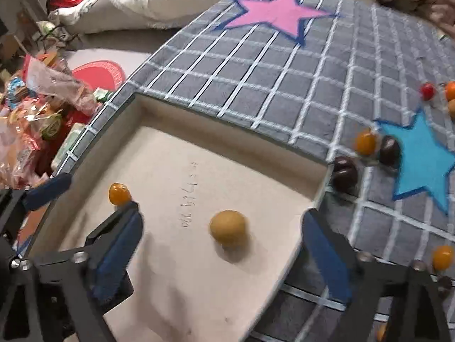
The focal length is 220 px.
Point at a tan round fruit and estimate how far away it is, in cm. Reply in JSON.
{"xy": [227, 226], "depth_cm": 14.0}
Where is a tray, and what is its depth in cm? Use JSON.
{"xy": [188, 165], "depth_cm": 19.6}
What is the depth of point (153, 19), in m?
1.131
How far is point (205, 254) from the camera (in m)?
0.154
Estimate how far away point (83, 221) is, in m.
0.187
